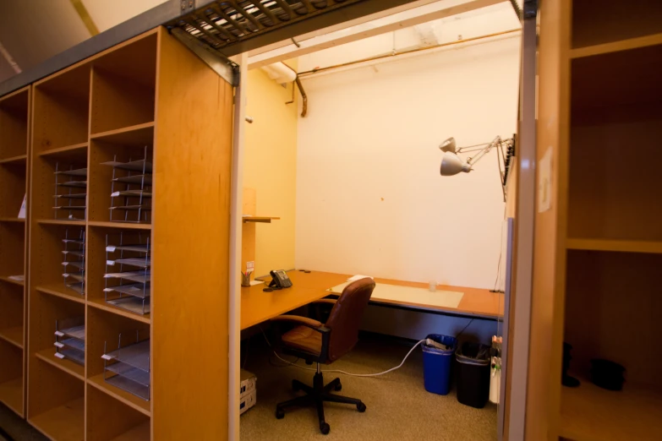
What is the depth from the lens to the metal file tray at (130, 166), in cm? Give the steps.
Edge pixels: (101, 162), (152, 169)
Actual span parallel to the image plane: about 22.7 cm
Span in pixels = sqrt((152 - 101)^2 + (169 - 162)^2) = 51 px
Focal length: about 300 px
Distance = focal length * actual span / span in pixels = 300 * 22.7 / 51 = 133.5 cm
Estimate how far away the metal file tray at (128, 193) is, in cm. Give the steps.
Edge pixels: (111, 193), (151, 193)
Actual span parallel to the image plane: about 16.9 cm
Span in pixels = 151 - 111 = 40 px
Distance = focal length * actual span / span in pixels = 300 * 16.9 / 40 = 126.8 cm
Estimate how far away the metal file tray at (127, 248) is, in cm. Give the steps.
Edge pixels: (105, 248), (149, 249)
Actual span parallel to the image plane: about 19.3 cm
Span in pixels = sqrt((149 - 105)^2 + (249 - 248)^2) = 44 px
Distance = focal length * actual span / span in pixels = 300 * 19.3 / 44 = 131.6 cm
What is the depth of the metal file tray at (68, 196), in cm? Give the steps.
Edge pixels: (54, 196), (86, 196)
Actual span parallel to the image plane: about 16.8 cm
Span in pixels = 86 - 54 = 32 px
Distance = focal length * actual span / span in pixels = 300 * 16.8 / 32 = 157.5 cm
